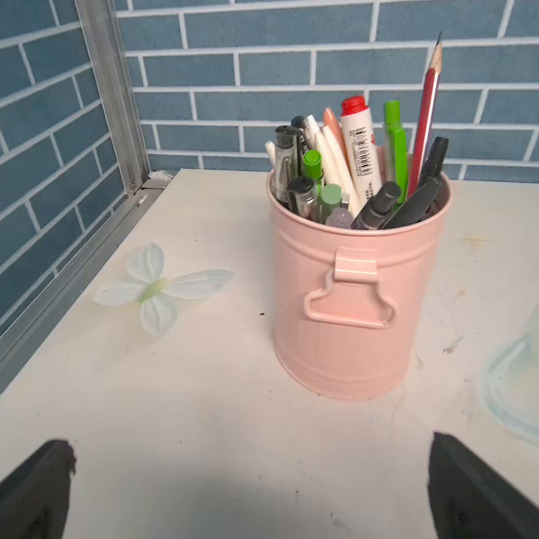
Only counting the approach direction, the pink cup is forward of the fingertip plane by 7.6cm.
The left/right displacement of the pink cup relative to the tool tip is 4.7cm right.
